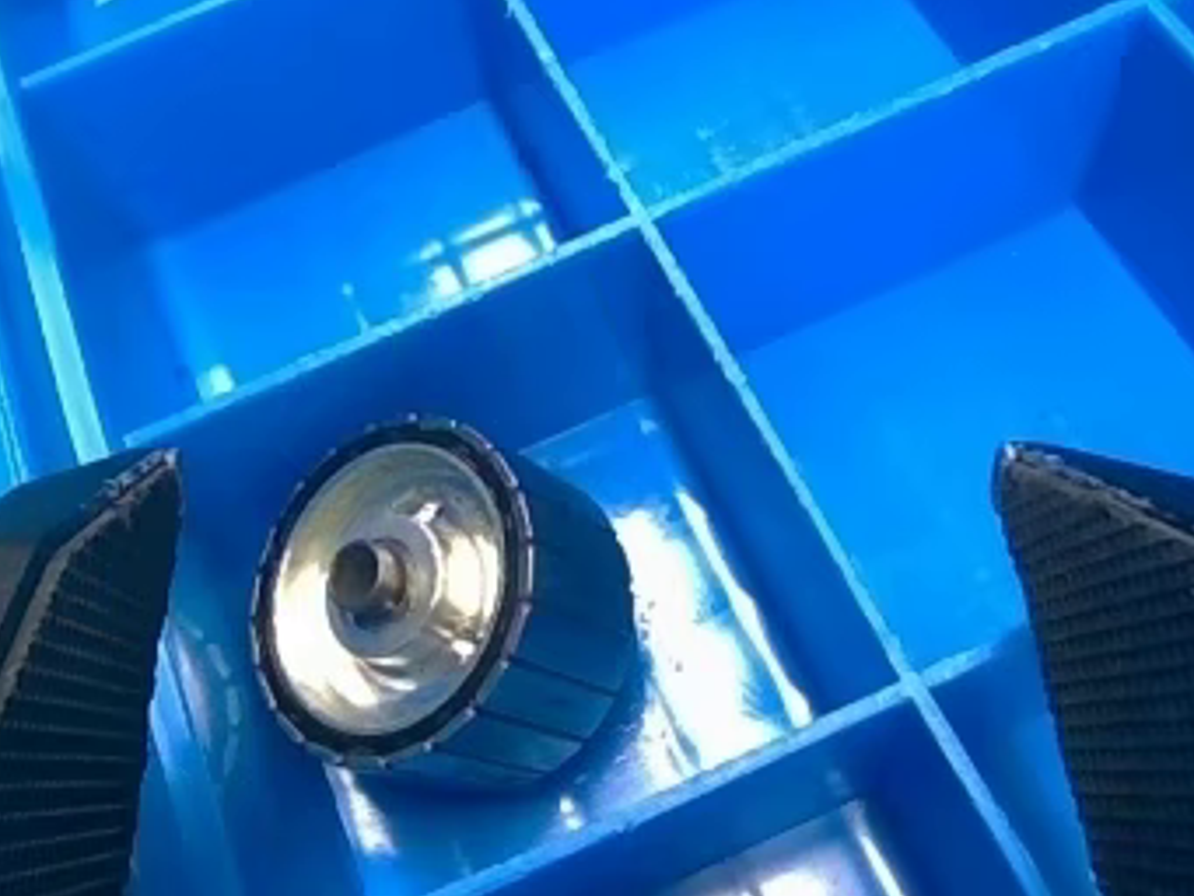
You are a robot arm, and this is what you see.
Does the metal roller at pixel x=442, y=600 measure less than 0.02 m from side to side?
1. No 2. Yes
1
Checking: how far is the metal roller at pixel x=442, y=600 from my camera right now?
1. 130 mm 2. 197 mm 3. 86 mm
1
